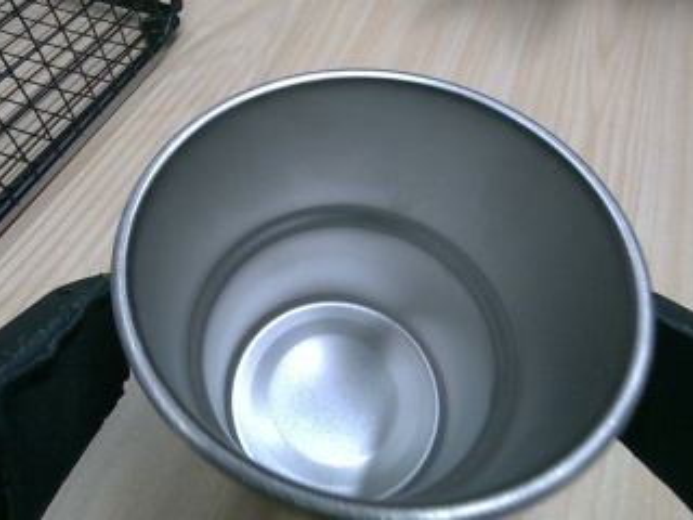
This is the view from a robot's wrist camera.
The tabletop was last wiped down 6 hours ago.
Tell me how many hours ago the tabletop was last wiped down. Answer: The tabletop was last wiped down 6 hours ago.
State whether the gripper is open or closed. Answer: The gripper is open, with its fingers apart on either side.
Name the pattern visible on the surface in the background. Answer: Light wood grain
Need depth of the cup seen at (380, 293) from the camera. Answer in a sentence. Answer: The cup seen at (380, 293) is at a depth of 5.0 in.
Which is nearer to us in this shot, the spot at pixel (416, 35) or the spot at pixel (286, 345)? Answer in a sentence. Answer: From the camera's viewpoint, the closer of the spot at pixel (416, 35) and the spot at pixel (286, 345) is the spot at pixel (286, 345).
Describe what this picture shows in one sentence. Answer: A view looking down into an empty metal cup between two dark gripper fingers, above a light wood-grain surface with part of a black wire basket or rack at the upper left.
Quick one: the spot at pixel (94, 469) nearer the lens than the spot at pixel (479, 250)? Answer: nope
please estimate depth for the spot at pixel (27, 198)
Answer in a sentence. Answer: Measured from the camera, the spot at pixel (27, 198) is 6.7 in away.
